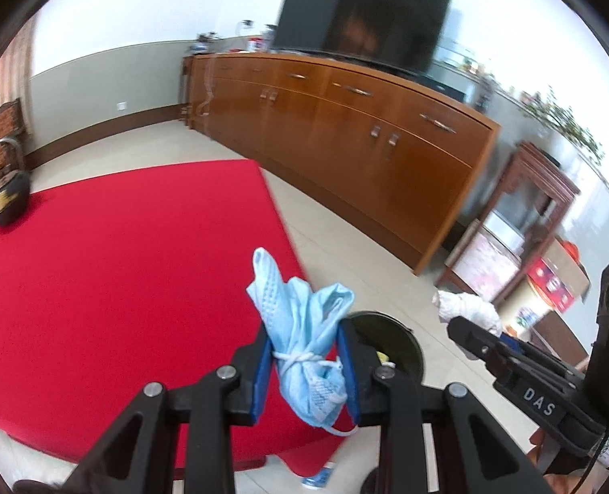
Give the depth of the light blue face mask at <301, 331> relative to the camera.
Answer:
Roughly 105 millimetres.
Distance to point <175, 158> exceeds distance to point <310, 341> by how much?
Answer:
Roughly 1392 millimetres.
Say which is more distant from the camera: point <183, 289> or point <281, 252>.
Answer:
Point <281, 252>.
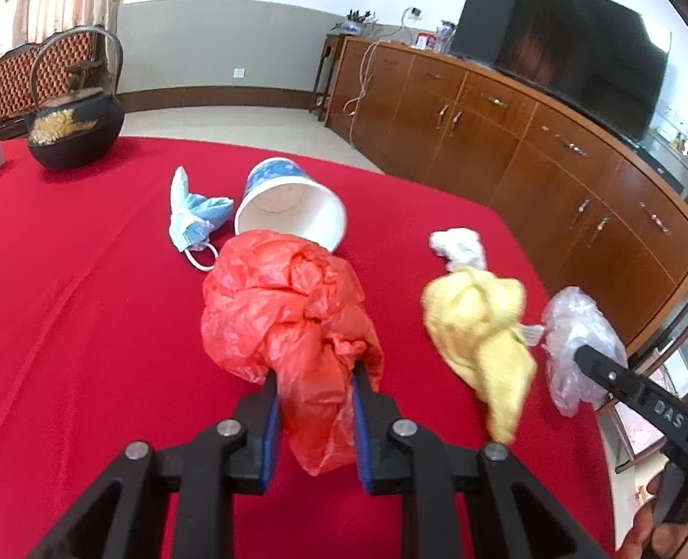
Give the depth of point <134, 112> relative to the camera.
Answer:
Roughly 1752 millimetres.
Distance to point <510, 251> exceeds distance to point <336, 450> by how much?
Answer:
Roughly 255 millimetres.
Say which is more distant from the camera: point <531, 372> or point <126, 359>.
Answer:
Point <531, 372>.
